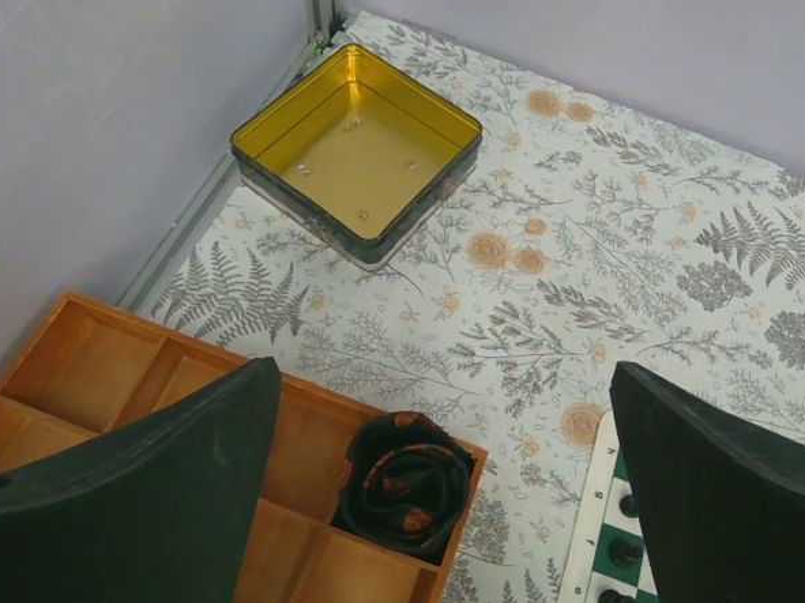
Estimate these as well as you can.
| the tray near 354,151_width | 184 millimeters |
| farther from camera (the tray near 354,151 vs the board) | The tray |
